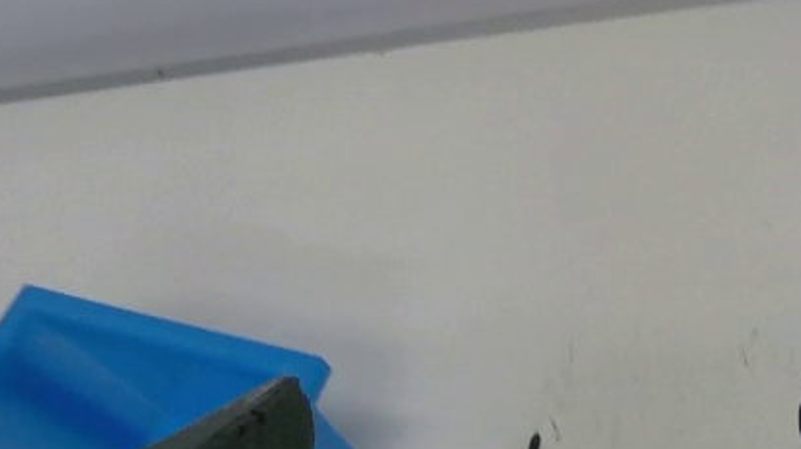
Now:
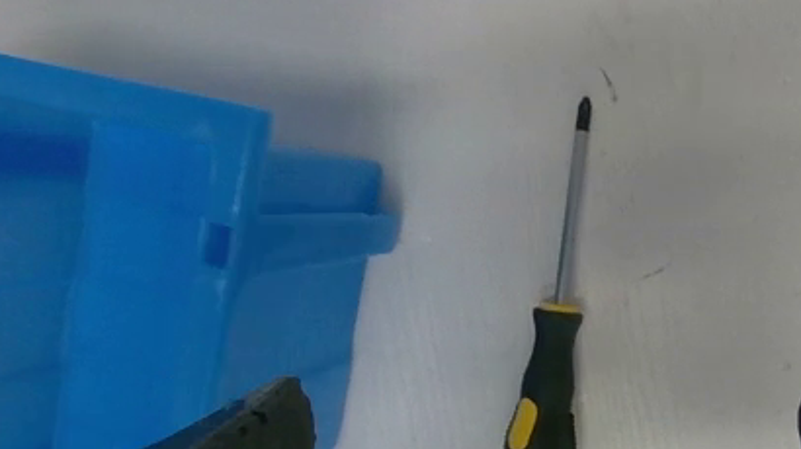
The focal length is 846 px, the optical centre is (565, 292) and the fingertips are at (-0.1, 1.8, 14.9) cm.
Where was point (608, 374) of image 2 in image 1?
out of view
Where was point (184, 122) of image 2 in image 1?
[260, 360]
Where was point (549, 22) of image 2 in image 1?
[516, 385]
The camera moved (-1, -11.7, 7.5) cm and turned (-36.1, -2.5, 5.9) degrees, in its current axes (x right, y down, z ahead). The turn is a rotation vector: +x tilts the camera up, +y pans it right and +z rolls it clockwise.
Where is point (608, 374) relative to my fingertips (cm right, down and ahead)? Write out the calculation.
In image 1: out of view, so can't triangulate
Depth ≈ 31.1 cm
Right of the camera = (x − centre x) × depth ÷ focal length = (608 − 565) × 31.1 ÷ 846 = 1.6 cm
Down from the camera = (y − centre y) × depth ÷ focal length = (374 − 292) × 31.1 ÷ 846 = 3.0 cm
From the fingertips = (right, down, depth) − fingertips = (1.6, 3.0, 31.1) − (-0.1, 1.8, 14.9) = (1.7, 1.2, 16.2) cm
Would the fingertips close on that exact spot? no
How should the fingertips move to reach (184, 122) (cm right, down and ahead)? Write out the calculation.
In image 1: (260, 360)
Lens distortion: small
Corrected for the turn = (260, 360) rotated by (36.1, 2.5, -5.9) degrees = (238, -184)
Disparity in y = -184 − 122 = -306 px
Pixels from centre = -184 − 292 = -476 px
Depth = (focal length × move down − pixels from centre × move ahead) ÷ disparity = (846 × (-11.7) − (-476) × 7.5) ÷ (-306) = (-9898.2 − (-3570)) ÷ (-306) = -6328.2 ÷ (-306) = 20.7 cm
Right of the camera = (x − centre x) × depth ÷ focal length = (184 − 565) × 20.7 ÷ 846 = -9.3 cm
Down from the camera = (y − centre y) × depth ÷ focal length = (122 − 292) × 20.7 ÷ 846 = -4.2 cm
From the fingertips = (right, down, depth) − fingertips = (-9.3, -4.2, 20.7) − (-0.1, 1.8, 14.9) = (-9.2, -6.0, 5.8) cm
Would the fingertips close on that exact spot? no
